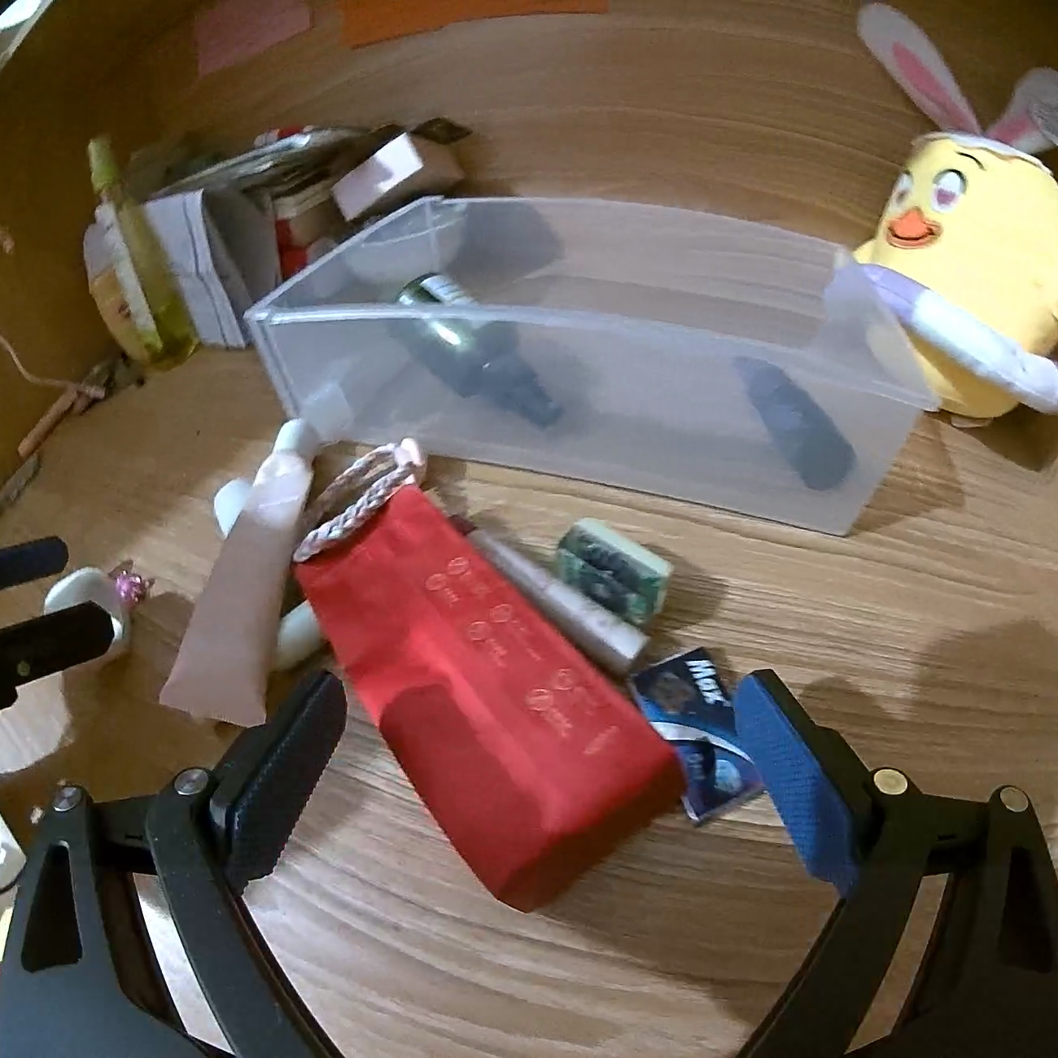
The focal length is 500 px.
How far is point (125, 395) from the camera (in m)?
0.304
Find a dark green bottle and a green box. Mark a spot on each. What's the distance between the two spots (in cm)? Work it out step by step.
Dark green bottle: at (465, 343), depth ≈ 15.8 cm
Green box: at (612, 566), depth ≈ 15.1 cm
Difference in the image plane ≈ 8.7 cm
Depth difference = 15.8 - 15.1 = 0.7 cm
Total distance = √(difference in the image plane² + depth difference²) = √(8.7² + 0.7²) = 8.7 cm
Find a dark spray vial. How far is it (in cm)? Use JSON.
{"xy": [795, 428], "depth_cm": 14.4}
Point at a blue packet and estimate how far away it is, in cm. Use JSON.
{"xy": [697, 745], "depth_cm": 12.7}
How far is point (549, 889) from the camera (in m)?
0.104
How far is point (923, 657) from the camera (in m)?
0.140
